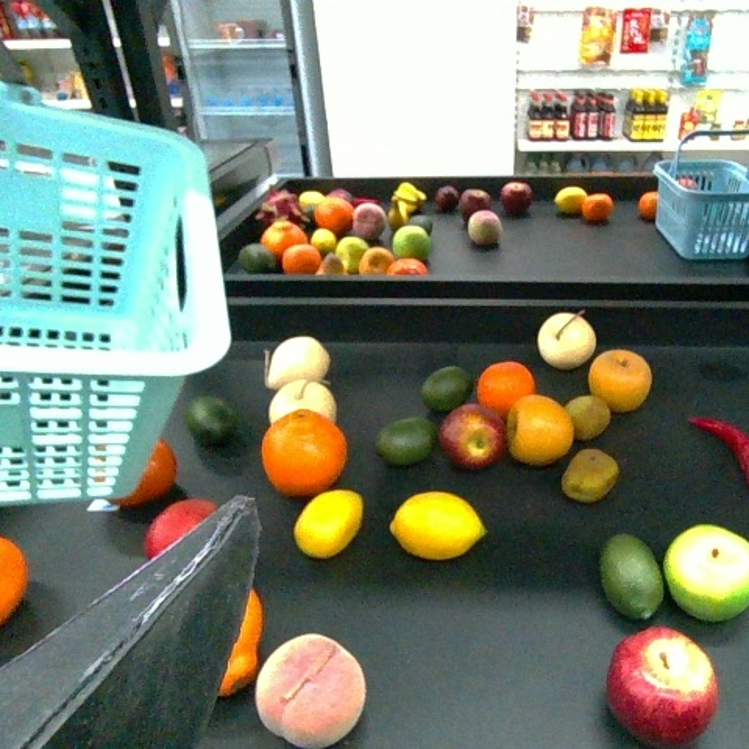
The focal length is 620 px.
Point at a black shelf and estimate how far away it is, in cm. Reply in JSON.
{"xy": [507, 640], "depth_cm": 56.1}
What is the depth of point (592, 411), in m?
0.802
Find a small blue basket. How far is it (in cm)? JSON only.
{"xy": [715, 208], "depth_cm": 131.1}
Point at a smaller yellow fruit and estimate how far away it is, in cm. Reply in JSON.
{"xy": [330, 525], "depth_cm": 63.1}
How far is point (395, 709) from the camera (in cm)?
50.7
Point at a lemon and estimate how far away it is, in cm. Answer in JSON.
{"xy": [437, 528], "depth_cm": 62.1}
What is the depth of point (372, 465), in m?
0.780
